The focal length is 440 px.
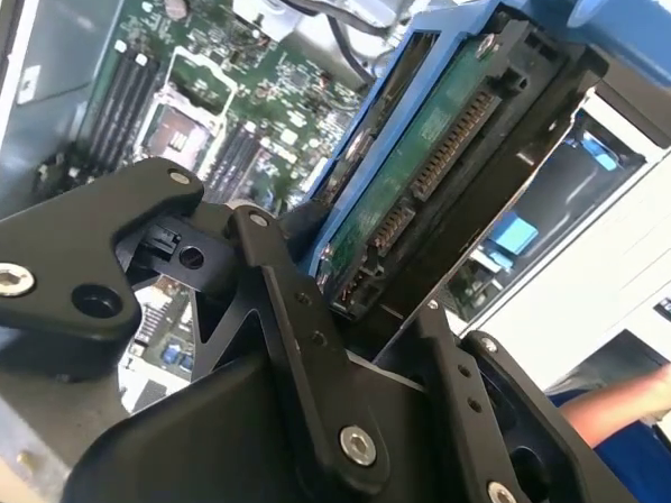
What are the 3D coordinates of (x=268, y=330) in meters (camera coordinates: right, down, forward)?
(-0.012, 0.014, 0.080)

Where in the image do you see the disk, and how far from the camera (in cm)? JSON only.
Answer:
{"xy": [439, 147], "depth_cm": 9.6}

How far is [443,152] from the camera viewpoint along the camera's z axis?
96mm

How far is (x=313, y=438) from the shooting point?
0.199ft

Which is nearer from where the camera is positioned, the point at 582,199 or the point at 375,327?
the point at 375,327

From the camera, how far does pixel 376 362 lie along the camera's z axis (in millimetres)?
113

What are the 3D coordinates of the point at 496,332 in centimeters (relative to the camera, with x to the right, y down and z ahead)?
(22.2, 11.2, 61.0)

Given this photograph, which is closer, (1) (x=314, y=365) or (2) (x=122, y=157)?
(1) (x=314, y=365)

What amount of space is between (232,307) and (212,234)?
1.9 centimetres

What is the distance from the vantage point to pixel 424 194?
98 mm

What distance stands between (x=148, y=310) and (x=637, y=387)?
0.861 meters

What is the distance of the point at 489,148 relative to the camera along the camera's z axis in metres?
0.091

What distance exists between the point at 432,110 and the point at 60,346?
0.088 meters

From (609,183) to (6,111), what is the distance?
0.439 meters

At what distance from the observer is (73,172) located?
46.7 centimetres

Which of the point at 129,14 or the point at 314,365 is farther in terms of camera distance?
the point at 129,14

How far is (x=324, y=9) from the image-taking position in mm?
307

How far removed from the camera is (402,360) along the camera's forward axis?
0.109 m
